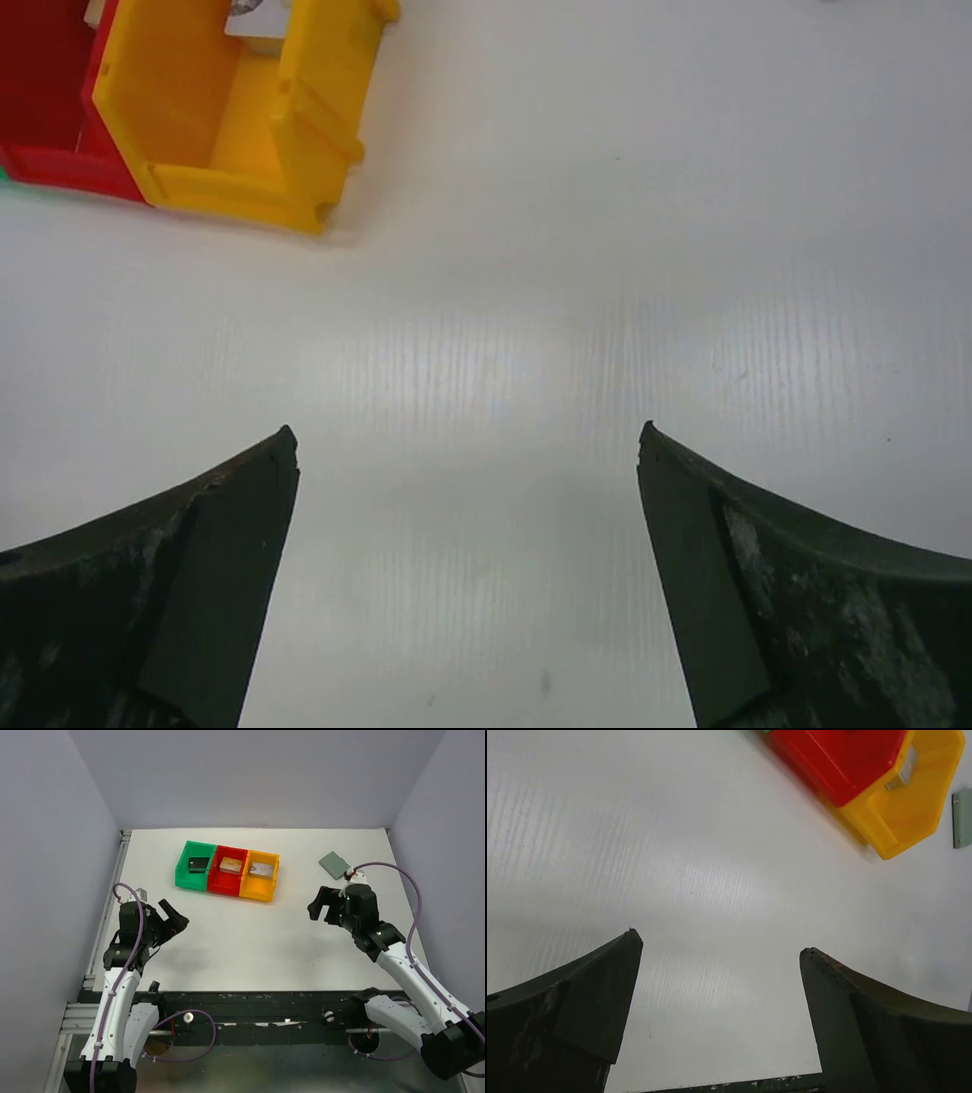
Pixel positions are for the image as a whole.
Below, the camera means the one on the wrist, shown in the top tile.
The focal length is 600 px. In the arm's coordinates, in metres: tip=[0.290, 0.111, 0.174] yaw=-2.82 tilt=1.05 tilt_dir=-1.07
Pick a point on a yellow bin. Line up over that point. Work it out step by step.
Yellow bin: at (230, 107)
Spot straight below the gripper: (571, 450)
Gap right in the image ~ -0.211 m
Gap up in the image ~ 0.220 m
Image right, in the arm's axes = (cos(yaw), sin(yaw)) = (cos(-2.82), sin(-2.82)) = (-0.949, -0.316)
Image up, in the arm's axes = (-sin(yaw), cos(yaw)) = (0.316, -0.949)
Move = gap right * image right + gap up * image up = -0.211 * (-0.949, -0.316) + 0.220 * (0.316, -0.949) = (0.270, -0.142) m
Goal = tip + move = (0.290, 0.111) + (0.270, -0.142) = (0.560, -0.031) m
Distance to move = sqrt(0.270**2 + (-0.142)**2) = 0.305 m
Lined up already (within 0.02 m)? 0.305 >= 0.02, so no
